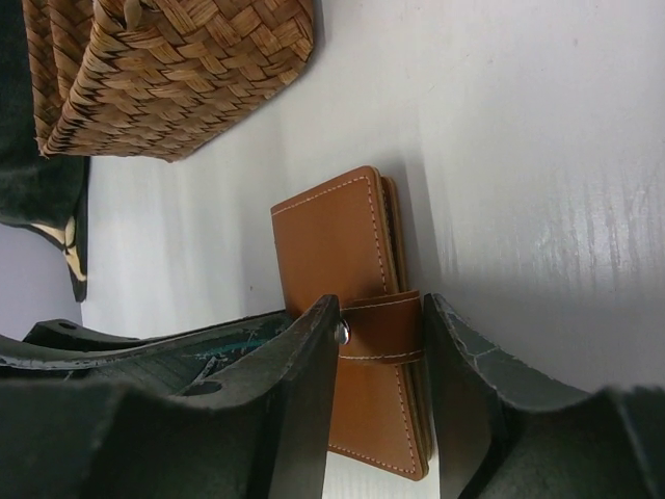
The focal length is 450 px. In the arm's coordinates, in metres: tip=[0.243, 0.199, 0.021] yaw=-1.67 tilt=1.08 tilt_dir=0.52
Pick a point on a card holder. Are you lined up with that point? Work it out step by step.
Card holder: pixel (337, 244)
Going straight down, the gripper lands at: (382, 301)
Error right in the picture ≈ -0.026 m
Error up in the picture ≈ 0.018 m
Picture right, in the arm's axes = (cos(yaw), sin(yaw)) = (cos(-1.67), sin(-1.67)) = (-0.099, -0.995)
Picture up, in the arm's axes = (-sin(yaw), cos(yaw)) = (0.995, -0.099)
Move = error right * picture right + error up * picture up = -0.026 * (-0.099, -0.995) + 0.018 * (0.995, -0.099) = (0.020, 0.024) m
New position = tip + move = (0.243, 0.199) + (0.020, 0.024) = (0.263, 0.223) m
Distance to move = sqrt(0.020^2 + 0.024^2) = 0.031 m
Lined up (within 0.02 m)? 0.031 >= 0.02, so no
